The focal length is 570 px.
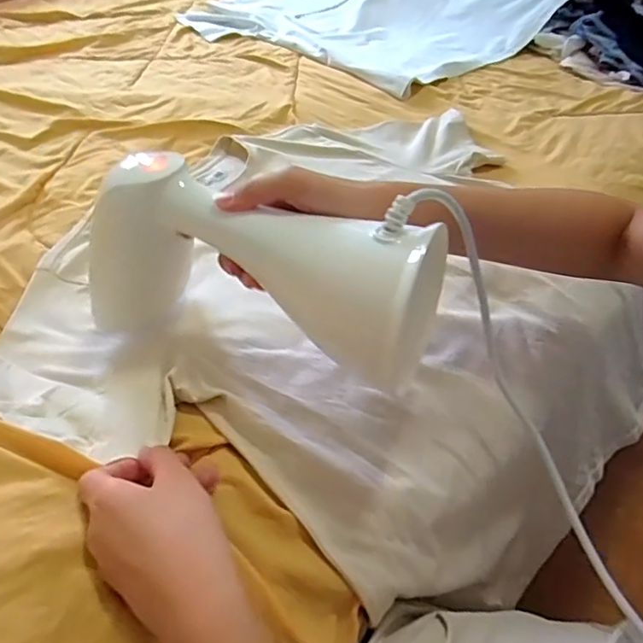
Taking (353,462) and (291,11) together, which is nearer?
(353,462)

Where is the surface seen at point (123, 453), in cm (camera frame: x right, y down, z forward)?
(-12.9, 8.3, 37.6)

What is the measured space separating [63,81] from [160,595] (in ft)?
2.78

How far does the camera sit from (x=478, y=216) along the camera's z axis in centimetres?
43.4

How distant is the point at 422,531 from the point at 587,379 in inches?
10.38

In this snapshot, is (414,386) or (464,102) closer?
(414,386)

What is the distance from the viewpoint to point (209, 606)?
0.928 ft

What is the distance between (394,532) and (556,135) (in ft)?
2.00

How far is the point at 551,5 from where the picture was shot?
985 millimetres

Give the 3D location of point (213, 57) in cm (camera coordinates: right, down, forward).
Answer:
(-19.8, -48.0, 96.8)

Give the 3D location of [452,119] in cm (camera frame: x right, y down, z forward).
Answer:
(18.5, -28.7, 78.0)

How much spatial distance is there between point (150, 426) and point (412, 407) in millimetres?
196

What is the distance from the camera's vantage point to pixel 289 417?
16.91 inches

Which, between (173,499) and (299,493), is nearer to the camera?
(173,499)

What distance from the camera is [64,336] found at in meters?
0.49

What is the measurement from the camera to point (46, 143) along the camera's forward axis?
0.72 meters

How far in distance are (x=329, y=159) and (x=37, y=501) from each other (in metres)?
0.53

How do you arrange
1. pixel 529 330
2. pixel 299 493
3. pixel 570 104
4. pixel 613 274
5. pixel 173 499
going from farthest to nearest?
pixel 570 104 > pixel 529 330 > pixel 613 274 > pixel 299 493 > pixel 173 499

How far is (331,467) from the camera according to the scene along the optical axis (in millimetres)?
404

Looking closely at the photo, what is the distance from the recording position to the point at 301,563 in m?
0.37

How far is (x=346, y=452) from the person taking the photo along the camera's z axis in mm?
419

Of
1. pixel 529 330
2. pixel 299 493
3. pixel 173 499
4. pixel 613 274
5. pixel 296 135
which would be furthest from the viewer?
pixel 296 135

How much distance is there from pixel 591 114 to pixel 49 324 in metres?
0.79
